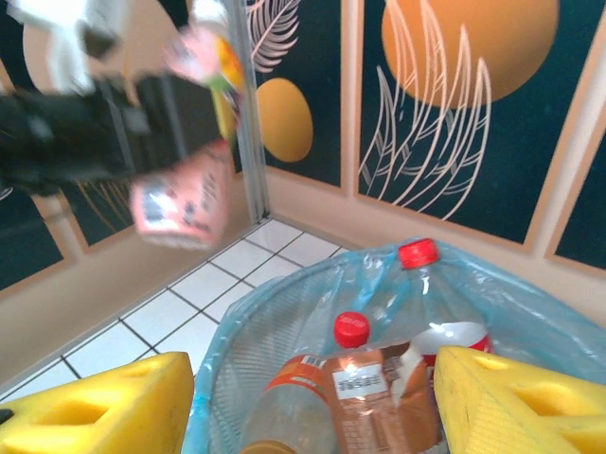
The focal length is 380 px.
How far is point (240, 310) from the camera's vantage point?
0.891 feet

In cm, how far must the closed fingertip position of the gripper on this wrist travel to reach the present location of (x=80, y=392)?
5.0

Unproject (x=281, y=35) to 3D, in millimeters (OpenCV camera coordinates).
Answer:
(-39, -364, 692)

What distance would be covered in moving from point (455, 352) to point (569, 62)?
52.0cm

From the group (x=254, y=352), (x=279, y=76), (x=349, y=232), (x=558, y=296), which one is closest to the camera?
(x=254, y=352)

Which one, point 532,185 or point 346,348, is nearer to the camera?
point 346,348

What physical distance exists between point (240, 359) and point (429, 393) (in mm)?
126

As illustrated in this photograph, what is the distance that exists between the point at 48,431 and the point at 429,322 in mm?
281

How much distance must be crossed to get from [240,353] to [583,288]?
559mm

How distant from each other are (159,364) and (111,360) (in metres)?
0.603

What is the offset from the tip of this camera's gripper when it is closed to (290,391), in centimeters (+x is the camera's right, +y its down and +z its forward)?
(-1.0, 6.8, 14.5)

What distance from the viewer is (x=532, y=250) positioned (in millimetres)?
584

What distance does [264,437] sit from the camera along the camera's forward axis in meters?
0.202

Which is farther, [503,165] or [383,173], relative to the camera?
[383,173]

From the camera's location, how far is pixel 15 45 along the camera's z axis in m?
0.491

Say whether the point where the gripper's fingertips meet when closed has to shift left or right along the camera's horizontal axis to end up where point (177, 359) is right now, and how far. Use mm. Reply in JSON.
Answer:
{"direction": "left", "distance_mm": 31}

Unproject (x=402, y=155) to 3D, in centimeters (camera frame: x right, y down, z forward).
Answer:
(17.5, -13.2, 65.2)

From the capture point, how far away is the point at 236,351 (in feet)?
0.842

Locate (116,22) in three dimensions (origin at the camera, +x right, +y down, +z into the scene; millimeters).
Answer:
(-121, -136, 242)

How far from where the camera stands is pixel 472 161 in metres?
0.579

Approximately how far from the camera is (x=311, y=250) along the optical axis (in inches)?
31.37

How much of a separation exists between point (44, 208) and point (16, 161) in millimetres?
453

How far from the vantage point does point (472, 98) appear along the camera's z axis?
0.538 metres

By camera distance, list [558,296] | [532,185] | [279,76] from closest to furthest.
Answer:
[532,185] < [558,296] < [279,76]

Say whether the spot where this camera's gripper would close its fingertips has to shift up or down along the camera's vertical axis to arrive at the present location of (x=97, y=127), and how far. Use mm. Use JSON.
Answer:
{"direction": "up", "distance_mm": 98}

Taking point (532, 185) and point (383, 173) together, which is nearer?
point (532, 185)

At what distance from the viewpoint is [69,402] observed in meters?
0.069
